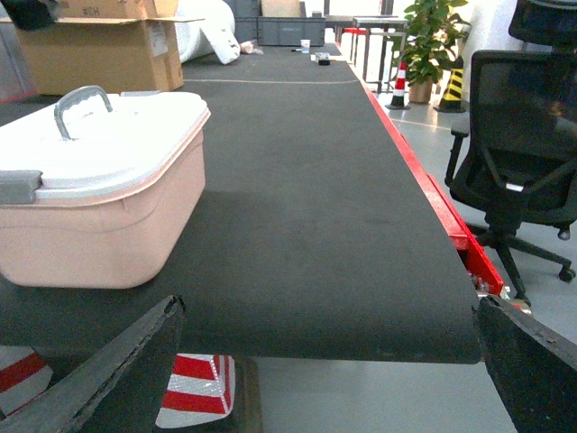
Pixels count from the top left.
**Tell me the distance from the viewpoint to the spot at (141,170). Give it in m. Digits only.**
0.358

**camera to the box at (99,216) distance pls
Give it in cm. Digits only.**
35.3

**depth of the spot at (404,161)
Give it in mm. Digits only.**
806

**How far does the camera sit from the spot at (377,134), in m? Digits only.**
0.964

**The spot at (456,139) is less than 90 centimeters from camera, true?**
no

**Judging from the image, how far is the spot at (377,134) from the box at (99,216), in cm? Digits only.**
77.3

